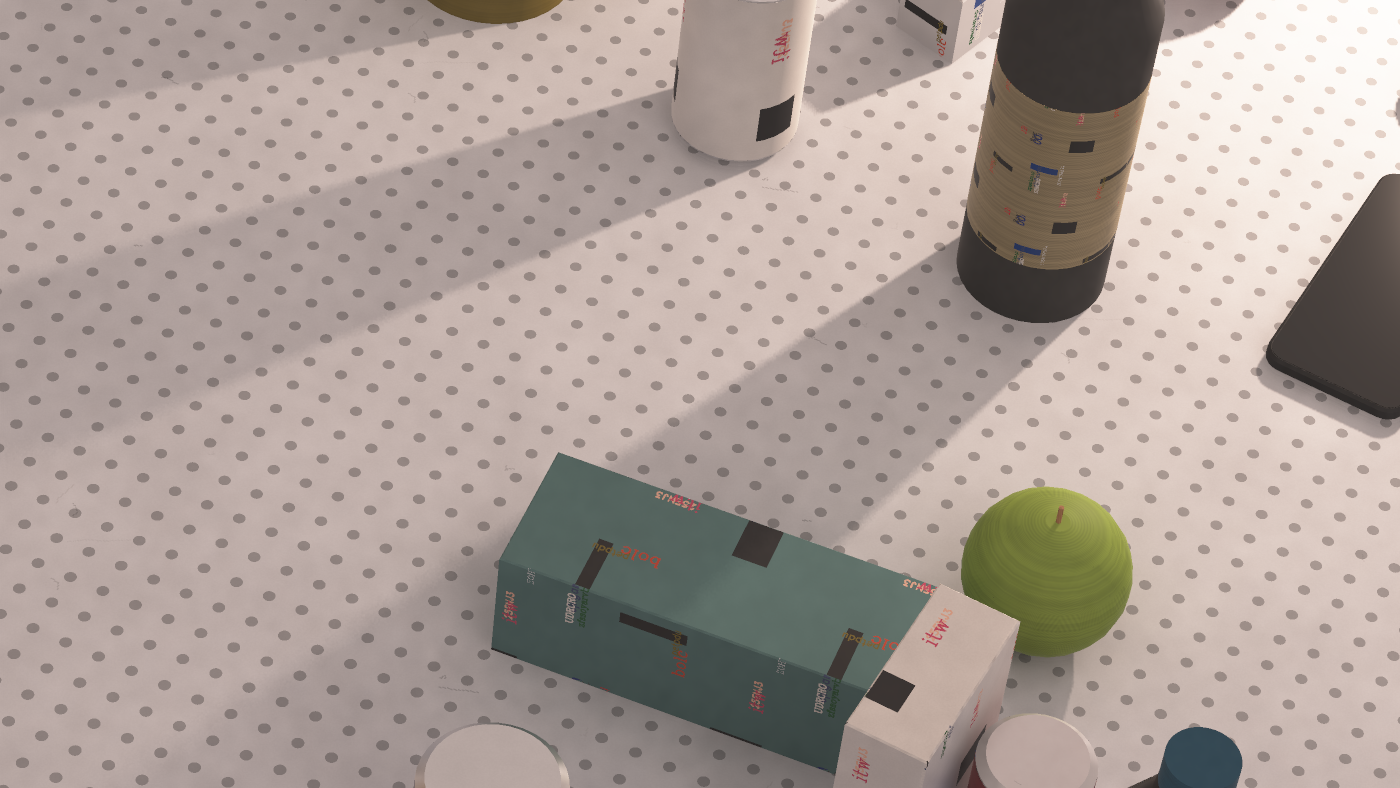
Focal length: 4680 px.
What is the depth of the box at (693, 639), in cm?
217.2
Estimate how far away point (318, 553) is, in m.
2.210
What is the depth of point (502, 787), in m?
1.979
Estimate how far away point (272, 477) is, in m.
2.238
